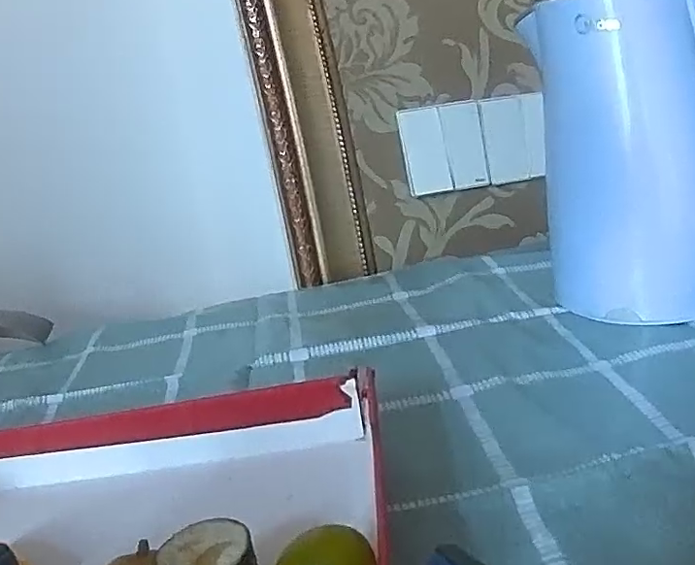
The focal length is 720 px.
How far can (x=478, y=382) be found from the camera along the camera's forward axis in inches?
16.49

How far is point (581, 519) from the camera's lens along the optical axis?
0.27m

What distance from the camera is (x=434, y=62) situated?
2.355ft

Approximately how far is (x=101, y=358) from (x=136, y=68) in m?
0.36

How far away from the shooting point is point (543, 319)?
501mm

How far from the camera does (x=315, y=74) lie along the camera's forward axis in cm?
69.7

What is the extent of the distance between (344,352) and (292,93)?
31.3 centimetres

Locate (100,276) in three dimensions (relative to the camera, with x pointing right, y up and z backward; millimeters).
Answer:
(-283, 11, -802)

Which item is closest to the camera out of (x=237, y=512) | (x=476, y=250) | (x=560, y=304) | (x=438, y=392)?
(x=237, y=512)

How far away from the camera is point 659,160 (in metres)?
0.45

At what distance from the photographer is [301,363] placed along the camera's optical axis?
48.6 centimetres

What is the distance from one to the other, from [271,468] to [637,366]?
223 millimetres

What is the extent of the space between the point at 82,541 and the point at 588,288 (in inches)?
14.32

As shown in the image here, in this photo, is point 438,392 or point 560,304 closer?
point 438,392

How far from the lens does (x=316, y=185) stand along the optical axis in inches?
28.41

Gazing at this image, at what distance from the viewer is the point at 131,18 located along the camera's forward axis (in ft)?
2.45

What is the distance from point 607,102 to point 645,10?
7.0cm

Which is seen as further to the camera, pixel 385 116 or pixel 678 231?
pixel 385 116

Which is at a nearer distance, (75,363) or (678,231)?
(678,231)

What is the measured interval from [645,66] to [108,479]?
1.367 feet

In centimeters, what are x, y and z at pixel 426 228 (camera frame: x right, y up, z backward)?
(8.3, 5.7, -75.2)

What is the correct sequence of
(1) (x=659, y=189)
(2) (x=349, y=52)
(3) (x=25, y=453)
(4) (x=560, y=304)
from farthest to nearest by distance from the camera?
(2) (x=349, y=52)
(4) (x=560, y=304)
(1) (x=659, y=189)
(3) (x=25, y=453)

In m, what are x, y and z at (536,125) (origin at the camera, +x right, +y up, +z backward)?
(0.203, 0.168, -0.742)
